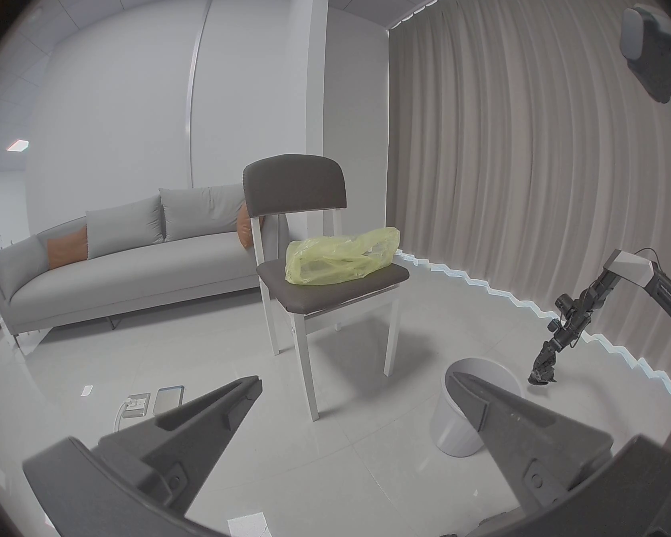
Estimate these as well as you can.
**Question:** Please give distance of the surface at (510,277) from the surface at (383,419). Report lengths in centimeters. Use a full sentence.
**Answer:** The distance from the surface at (510,277) to the surface at (383,419) is 143.6 centimeters.

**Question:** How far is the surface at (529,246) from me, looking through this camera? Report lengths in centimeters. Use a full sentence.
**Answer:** The camera is separated from the surface at (529,246) by 108.8 centimeters.

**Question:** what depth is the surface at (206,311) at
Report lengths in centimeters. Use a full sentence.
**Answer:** In this image, the depth of the surface at (206,311) is roughly 120.2 centimeters.

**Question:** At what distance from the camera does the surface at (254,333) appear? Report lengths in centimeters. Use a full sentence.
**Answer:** The camera is separated from the surface at (254,333) by 102.1 centimeters.

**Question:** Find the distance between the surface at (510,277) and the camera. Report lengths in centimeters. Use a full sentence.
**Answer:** The camera is separated from the surface at (510,277) by 126.0 centimeters.

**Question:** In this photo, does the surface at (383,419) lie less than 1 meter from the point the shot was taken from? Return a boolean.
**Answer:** true

